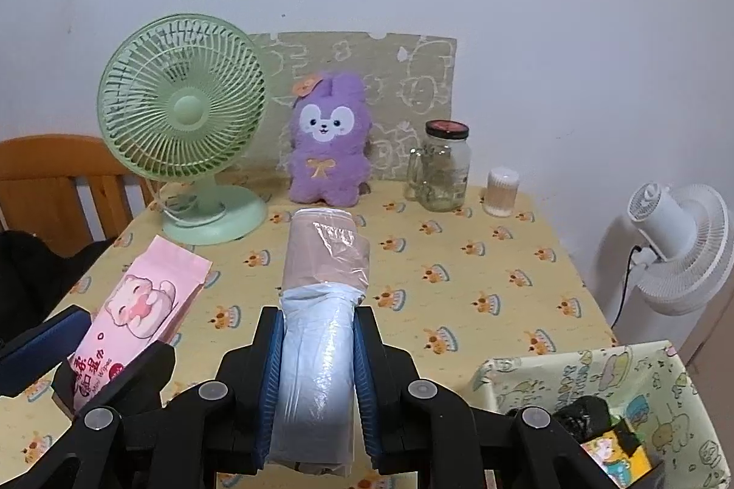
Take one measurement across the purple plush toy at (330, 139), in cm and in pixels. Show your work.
Actual size: about 12.0 cm
Edges: (292, 139), (365, 140)
Apparent size = sqrt((365 - 292)^2 + (140 - 139)^2) = 73 px
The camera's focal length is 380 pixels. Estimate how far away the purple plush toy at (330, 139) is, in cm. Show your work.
Depth = focal length * actual size / apparent size = 380 * 12.0 / 73 = 62.5 cm
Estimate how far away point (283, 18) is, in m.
0.577
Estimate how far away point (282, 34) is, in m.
0.593
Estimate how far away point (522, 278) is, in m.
0.434
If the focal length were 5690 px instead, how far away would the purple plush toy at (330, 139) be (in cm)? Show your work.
Depth = focal length * actual size / apparent size = 5690 * 12.0 / 73 = 935.3 cm
